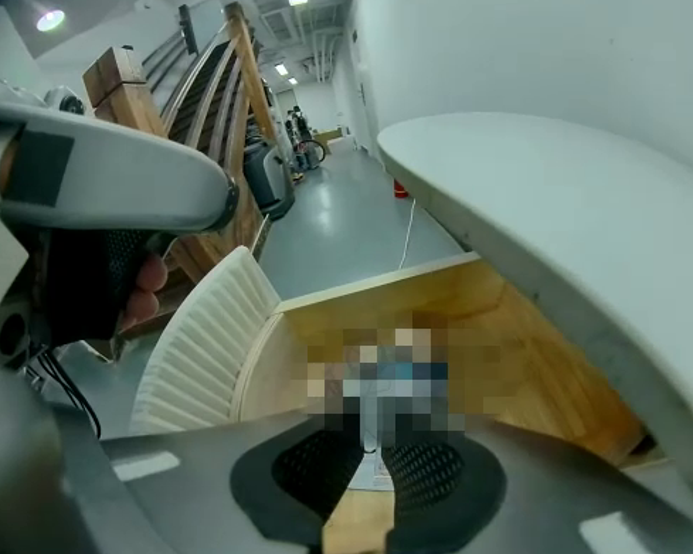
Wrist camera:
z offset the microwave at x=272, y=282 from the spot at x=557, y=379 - Not found
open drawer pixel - x=536, y=360
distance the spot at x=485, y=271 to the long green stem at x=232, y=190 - Not found
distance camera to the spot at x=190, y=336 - 0.14 m
